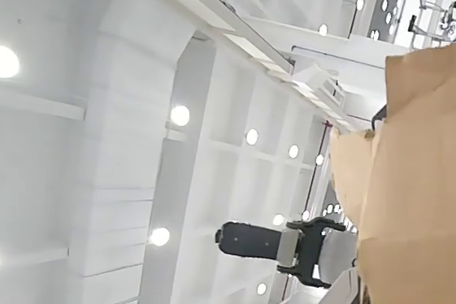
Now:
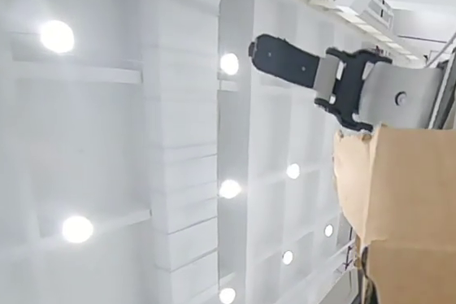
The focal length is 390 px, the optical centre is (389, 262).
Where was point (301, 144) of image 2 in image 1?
[243, 200]
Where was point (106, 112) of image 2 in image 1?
[38, 144]
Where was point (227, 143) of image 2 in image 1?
[165, 191]
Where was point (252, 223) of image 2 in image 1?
[180, 274]
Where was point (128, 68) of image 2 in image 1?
[71, 104]
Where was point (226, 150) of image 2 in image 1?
[163, 198]
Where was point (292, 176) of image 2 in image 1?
hidden
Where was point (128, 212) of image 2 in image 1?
[41, 250]
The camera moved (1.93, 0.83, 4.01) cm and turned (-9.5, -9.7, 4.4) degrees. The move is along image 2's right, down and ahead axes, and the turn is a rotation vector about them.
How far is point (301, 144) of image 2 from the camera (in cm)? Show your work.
Match in image 1: (243, 200)
Lens distortion: small
Corrected for the turn = (243, 200) rotated by (9.5, 9.7, -4.4) degrees = (304, 145)
Disparity in x = 304 - 301 = 3 px, too small to triangulate
Depth by eye: about 554.4 cm
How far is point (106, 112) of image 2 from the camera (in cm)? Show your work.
Match in image 1: (38, 144)
Lens distortion: too large to triangulate
Depth by eye: about 348.3 cm
